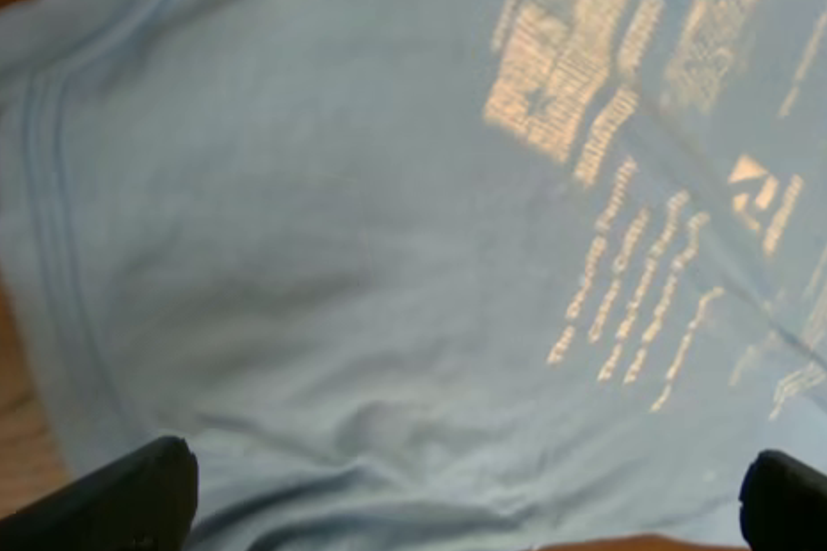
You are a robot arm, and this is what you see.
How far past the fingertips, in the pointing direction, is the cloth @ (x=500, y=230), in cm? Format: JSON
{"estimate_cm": 17.6}

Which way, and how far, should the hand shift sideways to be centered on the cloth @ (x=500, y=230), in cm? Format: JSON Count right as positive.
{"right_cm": 1.2}

